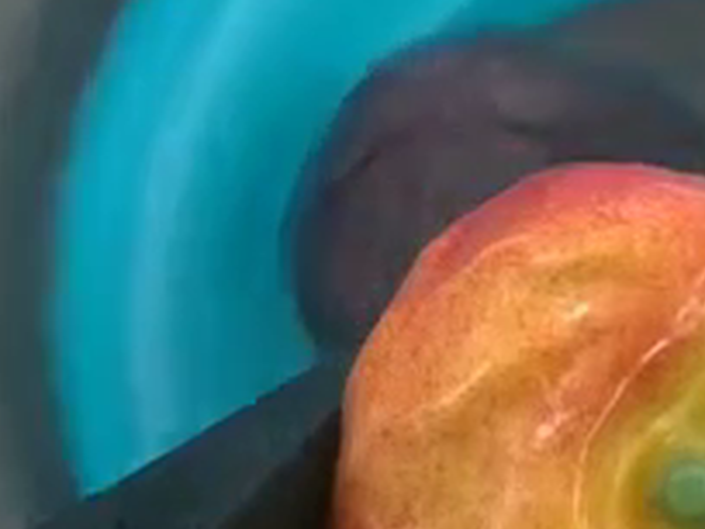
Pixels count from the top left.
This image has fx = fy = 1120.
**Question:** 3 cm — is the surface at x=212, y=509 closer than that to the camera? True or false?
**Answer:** False

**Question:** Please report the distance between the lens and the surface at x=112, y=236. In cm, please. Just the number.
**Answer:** 15.2

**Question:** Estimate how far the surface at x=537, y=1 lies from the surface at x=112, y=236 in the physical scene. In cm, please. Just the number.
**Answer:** 7.8

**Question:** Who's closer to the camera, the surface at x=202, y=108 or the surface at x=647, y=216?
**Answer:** surface at x=647, y=216

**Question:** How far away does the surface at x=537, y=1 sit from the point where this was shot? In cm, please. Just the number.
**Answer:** 18.3

